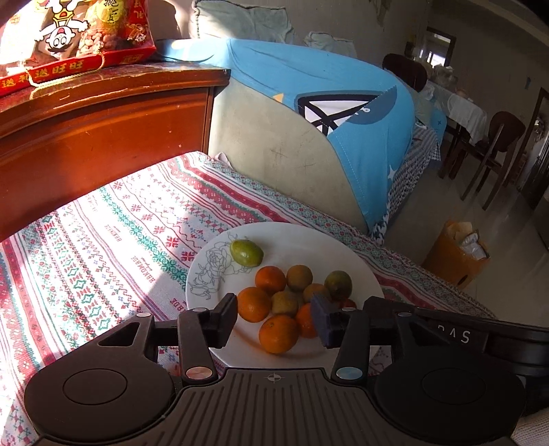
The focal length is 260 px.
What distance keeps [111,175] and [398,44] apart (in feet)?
8.54

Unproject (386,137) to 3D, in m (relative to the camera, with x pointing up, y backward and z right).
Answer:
(0.121, -0.273, 0.135)

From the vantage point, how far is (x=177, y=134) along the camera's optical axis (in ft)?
1.21

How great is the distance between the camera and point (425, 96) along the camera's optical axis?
1.48m

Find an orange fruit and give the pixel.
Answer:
(305,321)

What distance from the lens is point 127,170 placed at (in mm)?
326

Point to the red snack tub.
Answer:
[86, 34]

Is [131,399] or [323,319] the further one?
[323,319]

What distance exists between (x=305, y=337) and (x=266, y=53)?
1.214ft

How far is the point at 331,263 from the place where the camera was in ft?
0.96

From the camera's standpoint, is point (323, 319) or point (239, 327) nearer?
point (323, 319)

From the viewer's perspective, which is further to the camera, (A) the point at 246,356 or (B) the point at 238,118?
(B) the point at 238,118

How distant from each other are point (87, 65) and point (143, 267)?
0.41 metres

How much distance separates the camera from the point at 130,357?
6.1cm

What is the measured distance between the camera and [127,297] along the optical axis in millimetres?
206

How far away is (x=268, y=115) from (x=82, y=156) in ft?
0.89

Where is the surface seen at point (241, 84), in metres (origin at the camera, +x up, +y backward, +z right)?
(0.245, -0.359, -0.056)

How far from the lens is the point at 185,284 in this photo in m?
0.22

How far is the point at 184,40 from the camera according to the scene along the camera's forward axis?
0.40 meters
